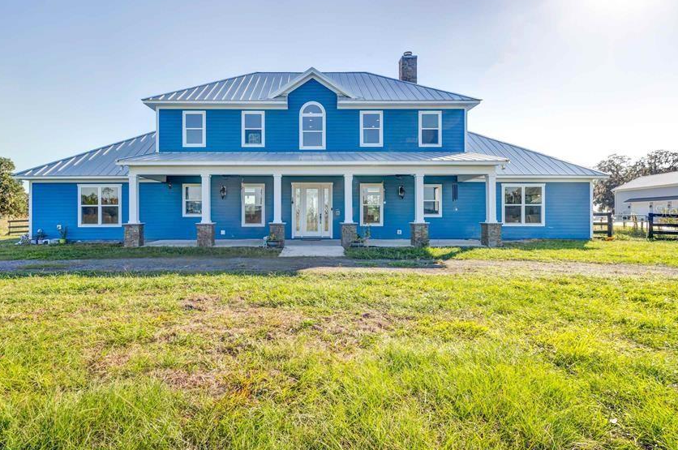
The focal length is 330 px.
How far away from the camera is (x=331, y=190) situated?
14.9 meters

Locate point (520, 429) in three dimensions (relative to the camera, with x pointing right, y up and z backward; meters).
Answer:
(1.27, -1.44, -2.49)

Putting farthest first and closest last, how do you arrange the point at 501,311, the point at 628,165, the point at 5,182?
the point at 628,165
the point at 5,182
the point at 501,311

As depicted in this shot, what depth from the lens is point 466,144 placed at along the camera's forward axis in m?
15.4

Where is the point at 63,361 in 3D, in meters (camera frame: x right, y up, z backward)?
(-2.80, -1.37, -3.19)

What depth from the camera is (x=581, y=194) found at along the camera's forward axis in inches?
630

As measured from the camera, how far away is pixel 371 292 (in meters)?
5.99

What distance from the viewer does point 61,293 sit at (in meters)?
5.52

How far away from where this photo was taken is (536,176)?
15.5m

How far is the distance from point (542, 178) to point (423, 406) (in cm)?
1596

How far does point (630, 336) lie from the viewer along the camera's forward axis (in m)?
4.31

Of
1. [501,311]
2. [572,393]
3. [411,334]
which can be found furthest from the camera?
[501,311]

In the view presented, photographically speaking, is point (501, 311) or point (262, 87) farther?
point (262, 87)

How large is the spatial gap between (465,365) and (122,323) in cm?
419

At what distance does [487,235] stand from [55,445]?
13641 mm

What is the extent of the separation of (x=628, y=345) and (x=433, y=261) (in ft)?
19.1

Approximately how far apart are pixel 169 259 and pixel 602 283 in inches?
420

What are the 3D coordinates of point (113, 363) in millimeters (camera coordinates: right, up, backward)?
(-2290, -1398, -3223)

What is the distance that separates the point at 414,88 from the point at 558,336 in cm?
1400

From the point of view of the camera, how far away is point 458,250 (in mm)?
11912

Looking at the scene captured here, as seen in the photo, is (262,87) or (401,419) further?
(262,87)

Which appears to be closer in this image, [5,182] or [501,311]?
[501,311]

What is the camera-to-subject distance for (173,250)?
1100 cm
